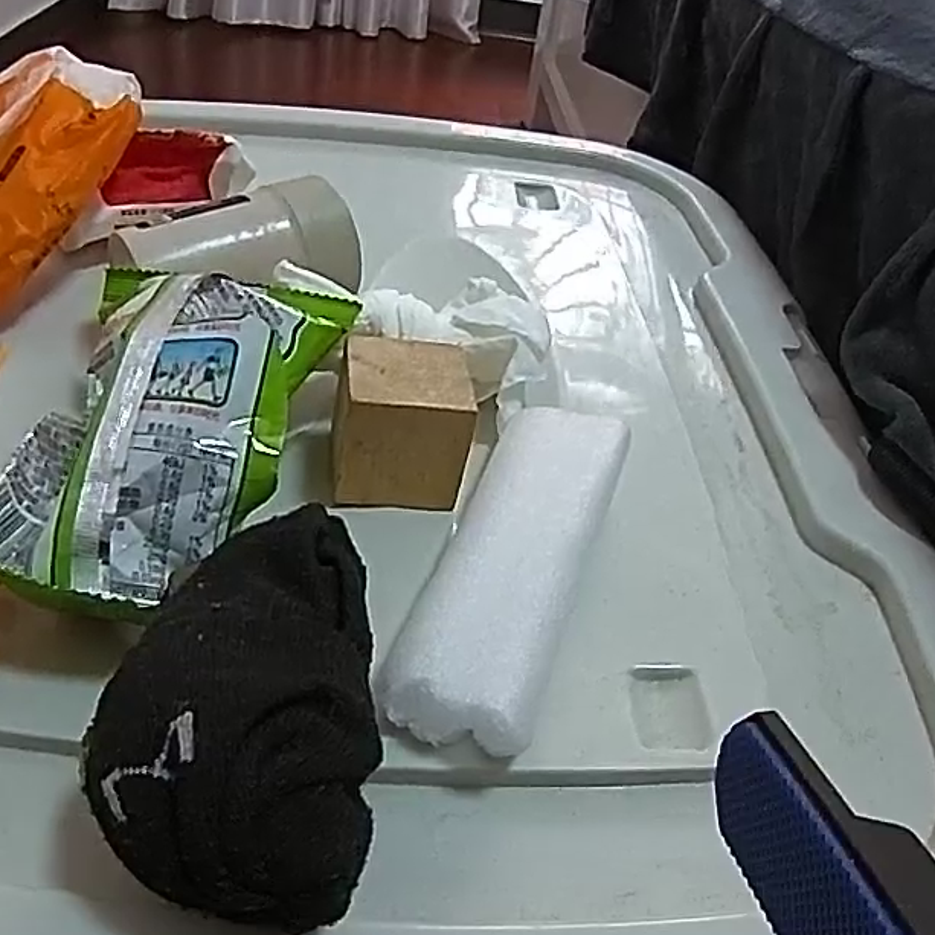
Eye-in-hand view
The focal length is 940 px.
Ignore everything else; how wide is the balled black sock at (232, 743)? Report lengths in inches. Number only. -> 1.8
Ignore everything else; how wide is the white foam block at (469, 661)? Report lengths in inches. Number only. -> 1.3
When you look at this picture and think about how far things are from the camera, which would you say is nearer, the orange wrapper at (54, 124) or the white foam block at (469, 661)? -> white foam block
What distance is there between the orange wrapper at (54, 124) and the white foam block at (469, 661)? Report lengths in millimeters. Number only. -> 249
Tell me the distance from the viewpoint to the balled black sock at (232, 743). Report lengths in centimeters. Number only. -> 14.3
